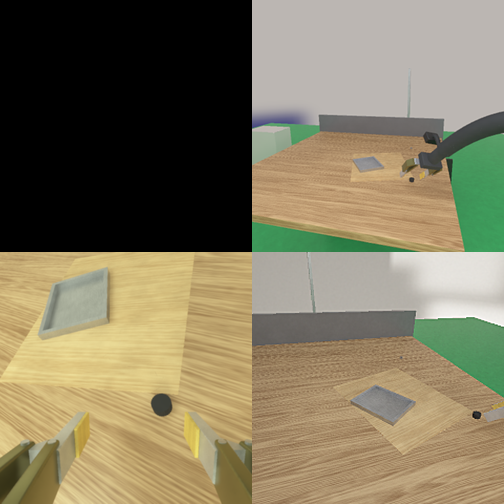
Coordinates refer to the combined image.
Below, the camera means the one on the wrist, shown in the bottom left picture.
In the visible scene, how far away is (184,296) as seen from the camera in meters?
0.294

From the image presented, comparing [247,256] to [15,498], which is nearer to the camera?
[15,498]

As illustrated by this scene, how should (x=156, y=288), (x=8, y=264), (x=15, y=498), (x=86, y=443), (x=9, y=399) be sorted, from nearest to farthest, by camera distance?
(x=15, y=498) → (x=86, y=443) → (x=9, y=399) → (x=156, y=288) → (x=8, y=264)

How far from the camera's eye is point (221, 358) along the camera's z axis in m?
0.223

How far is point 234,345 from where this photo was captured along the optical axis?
22.7 centimetres

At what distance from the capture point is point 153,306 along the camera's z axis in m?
0.302

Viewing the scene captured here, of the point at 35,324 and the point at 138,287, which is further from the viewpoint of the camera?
the point at 35,324

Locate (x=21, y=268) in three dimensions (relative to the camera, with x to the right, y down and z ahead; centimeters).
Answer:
(-26.7, -28.1, 52.9)

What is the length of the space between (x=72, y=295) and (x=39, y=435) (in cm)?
26.4

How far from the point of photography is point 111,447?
0.206 meters

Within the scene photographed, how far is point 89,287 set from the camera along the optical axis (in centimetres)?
37.8

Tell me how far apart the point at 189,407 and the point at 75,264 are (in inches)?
16.44

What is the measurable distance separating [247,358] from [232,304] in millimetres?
90

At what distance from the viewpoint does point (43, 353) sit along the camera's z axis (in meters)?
0.318

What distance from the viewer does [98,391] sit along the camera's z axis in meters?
0.249

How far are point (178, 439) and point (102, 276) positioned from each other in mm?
334

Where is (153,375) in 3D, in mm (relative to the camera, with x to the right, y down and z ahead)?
(33, -3, 237)
